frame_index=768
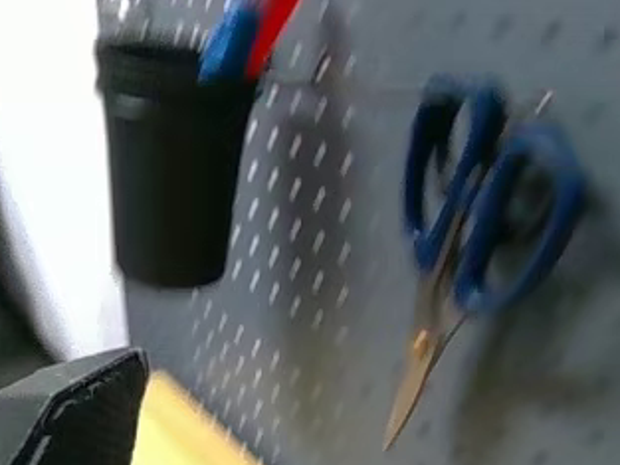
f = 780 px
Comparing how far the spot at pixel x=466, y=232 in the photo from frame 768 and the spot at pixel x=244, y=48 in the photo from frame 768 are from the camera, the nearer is the spot at pixel x=466, y=232 in the photo from frame 768.
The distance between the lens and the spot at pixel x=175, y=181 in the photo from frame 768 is 16 in.
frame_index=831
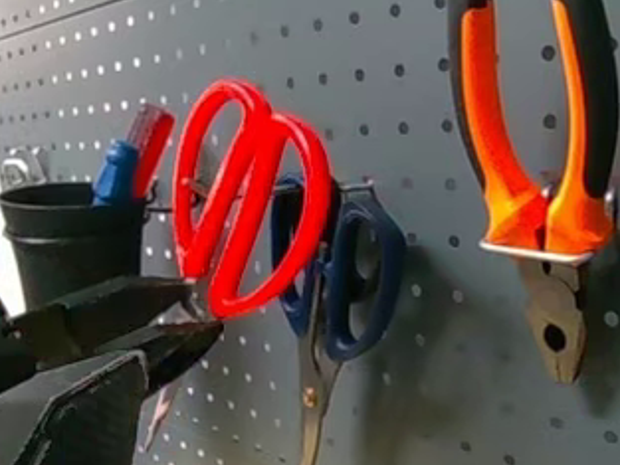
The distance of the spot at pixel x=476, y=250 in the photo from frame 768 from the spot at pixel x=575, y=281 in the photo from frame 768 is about 2 in.
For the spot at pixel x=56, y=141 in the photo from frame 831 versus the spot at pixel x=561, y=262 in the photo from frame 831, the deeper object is the spot at pixel x=56, y=141 in the photo from frame 831.
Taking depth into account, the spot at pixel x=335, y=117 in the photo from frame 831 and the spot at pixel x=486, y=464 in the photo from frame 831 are 7 in apart.
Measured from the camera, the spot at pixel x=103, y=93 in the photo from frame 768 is 16 in away.
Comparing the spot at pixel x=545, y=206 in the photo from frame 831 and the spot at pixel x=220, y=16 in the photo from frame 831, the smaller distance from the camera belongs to the spot at pixel x=545, y=206 in the photo from frame 831.
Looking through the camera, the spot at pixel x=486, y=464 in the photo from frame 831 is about 14 in away.
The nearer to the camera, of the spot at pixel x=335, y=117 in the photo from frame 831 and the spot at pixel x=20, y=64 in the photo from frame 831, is the spot at pixel x=335, y=117 in the photo from frame 831.
